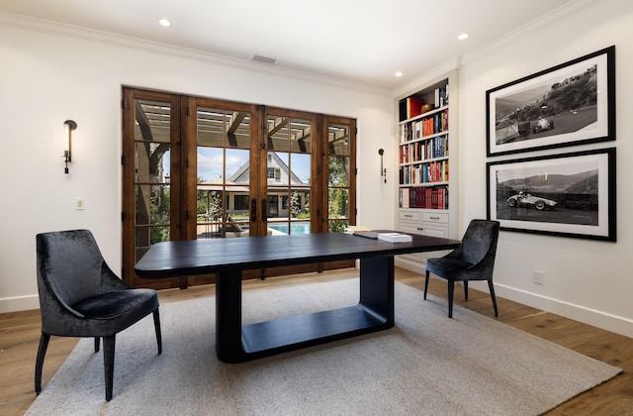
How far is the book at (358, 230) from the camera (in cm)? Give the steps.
Edge pixels: (344, 230), (370, 230)
Physical span ≈ 27.3 cm
Apparent span = 370 − 344 = 26 px
Focal length ≈ 290 px
Distance from the camera = focal length × physical span ÷ apparent span = 290 × 27.3 ÷ 26 = 304.5 cm
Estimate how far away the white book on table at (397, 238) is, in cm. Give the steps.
Edge pixels: (377, 237), (412, 237)
Physical span ≈ 28.3 cm
Apparent span = 412 − 377 = 35 px
Distance from the camera = focal length × physical span ÷ apparent span = 290 × 28.3 ÷ 35 = 234.5 cm
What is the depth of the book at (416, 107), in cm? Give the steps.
Edge pixels: (411, 96), (411, 118)
Physical span ≈ 34.5 cm
Apparent span = 118 − 96 = 22 px
Distance from the camera = focal length × physical span ÷ apparent span = 290 × 34.5 ÷ 22 = 454.8 cm
